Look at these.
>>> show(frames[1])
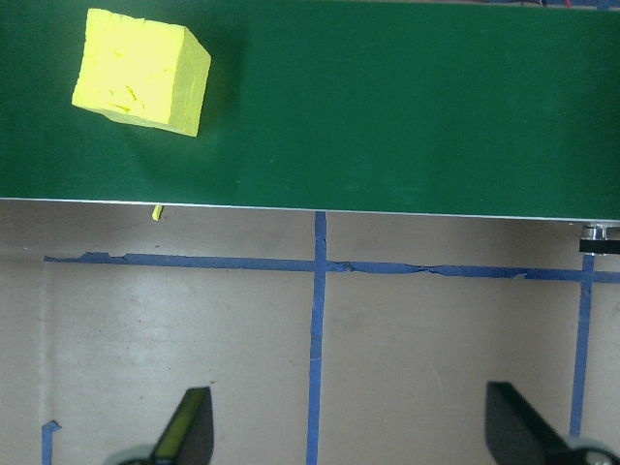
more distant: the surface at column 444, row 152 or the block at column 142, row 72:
surface at column 444, row 152
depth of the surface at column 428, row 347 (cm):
40.7
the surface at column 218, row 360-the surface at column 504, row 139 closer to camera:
surface at column 504, row 139
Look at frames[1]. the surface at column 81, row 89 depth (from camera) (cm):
27.2
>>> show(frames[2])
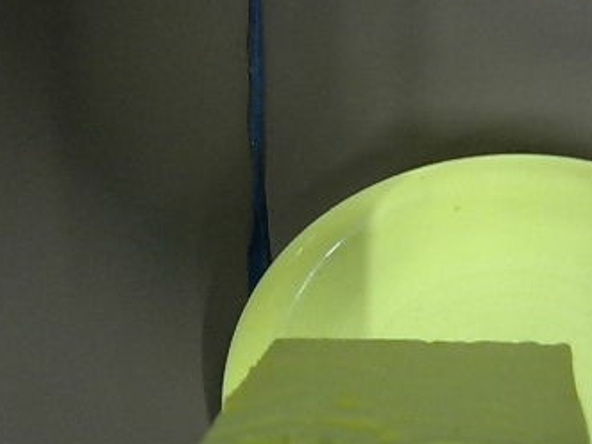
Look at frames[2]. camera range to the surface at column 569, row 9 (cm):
23.3
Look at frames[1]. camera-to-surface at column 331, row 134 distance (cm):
32.6
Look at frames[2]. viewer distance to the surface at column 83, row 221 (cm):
29.4
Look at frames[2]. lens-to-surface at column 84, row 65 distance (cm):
27.5
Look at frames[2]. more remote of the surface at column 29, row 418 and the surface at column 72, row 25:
surface at column 29, row 418
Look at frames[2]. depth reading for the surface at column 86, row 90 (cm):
27.8
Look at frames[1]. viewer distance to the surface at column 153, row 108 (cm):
27.4
